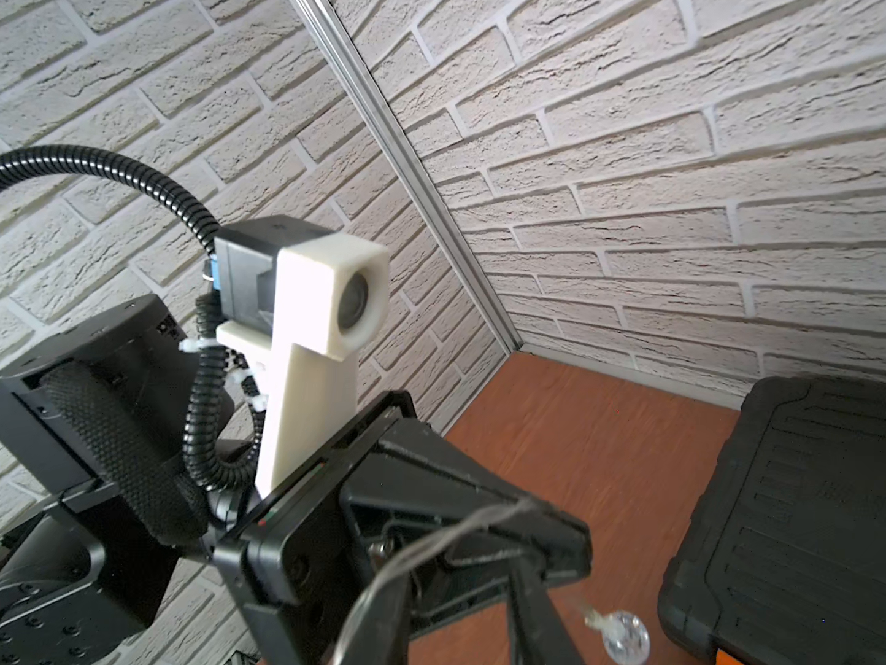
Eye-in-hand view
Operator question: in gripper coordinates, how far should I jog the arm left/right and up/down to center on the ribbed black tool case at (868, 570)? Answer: right: 0.292 meters, down: 0.177 meters
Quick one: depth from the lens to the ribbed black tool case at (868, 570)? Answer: ~0.298 meters
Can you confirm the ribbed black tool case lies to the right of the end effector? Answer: yes
